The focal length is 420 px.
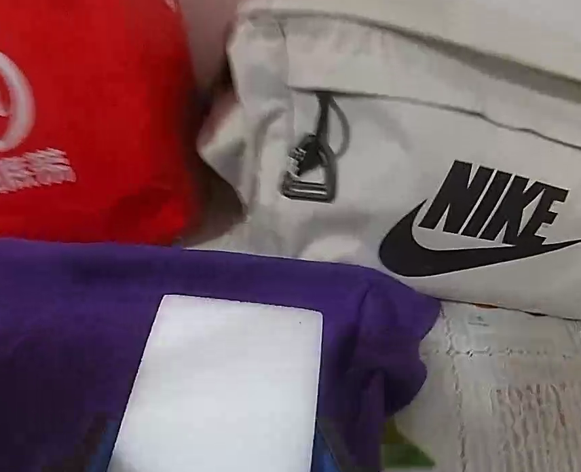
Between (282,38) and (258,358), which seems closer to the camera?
(258,358)

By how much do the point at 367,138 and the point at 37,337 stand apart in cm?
24.7

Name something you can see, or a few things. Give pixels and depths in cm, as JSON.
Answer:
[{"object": "white foam block", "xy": [216, 453], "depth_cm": 9.2}, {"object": "purple cloth", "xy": [40, 346], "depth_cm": 23.7}, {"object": "bed", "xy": [544, 399], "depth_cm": 21.6}, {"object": "grey nike bag", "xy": [440, 150], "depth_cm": 21.5}]

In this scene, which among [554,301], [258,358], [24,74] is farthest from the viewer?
[554,301]

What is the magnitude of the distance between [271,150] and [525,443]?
0.758 feet

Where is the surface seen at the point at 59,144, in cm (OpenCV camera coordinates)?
(-14.3, -6.4, 23.4)

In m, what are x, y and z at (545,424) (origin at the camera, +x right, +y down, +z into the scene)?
(0.163, 0.102, 0.203)

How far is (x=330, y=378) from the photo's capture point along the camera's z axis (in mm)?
199

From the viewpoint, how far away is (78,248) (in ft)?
0.868

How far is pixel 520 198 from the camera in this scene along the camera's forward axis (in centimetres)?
21.6

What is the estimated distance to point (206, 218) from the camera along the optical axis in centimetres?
33.5

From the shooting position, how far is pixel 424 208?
0.224 meters

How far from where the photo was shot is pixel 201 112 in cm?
30.8

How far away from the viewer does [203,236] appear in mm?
323

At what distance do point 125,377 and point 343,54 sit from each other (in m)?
0.224

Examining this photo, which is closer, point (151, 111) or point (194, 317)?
point (194, 317)

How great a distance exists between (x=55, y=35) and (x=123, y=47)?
40 millimetres

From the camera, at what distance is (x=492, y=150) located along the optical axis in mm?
212
